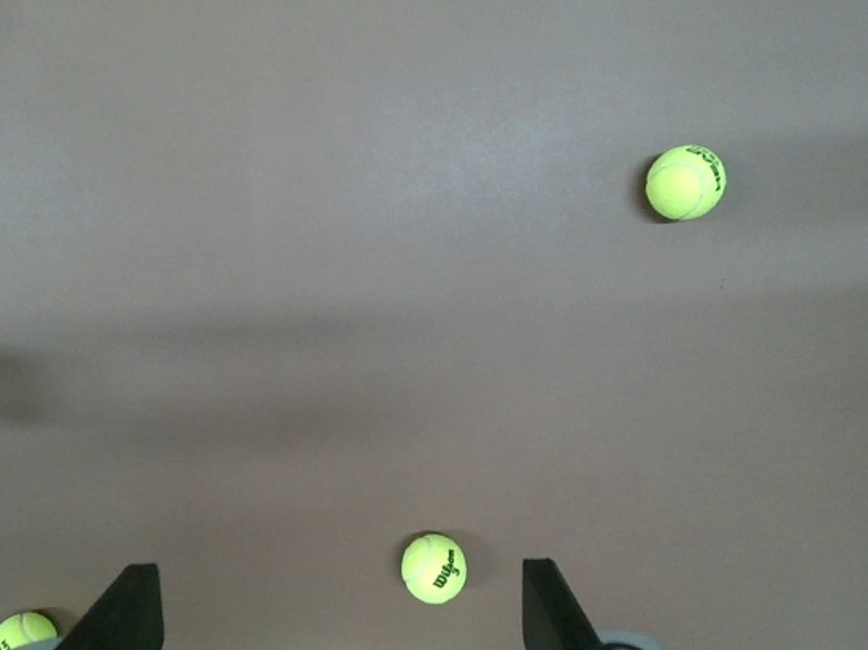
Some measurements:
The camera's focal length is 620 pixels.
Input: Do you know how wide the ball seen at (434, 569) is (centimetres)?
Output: About 6.9 cm, judging by the image.
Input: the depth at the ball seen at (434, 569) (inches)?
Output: Roughly 24.4 in.
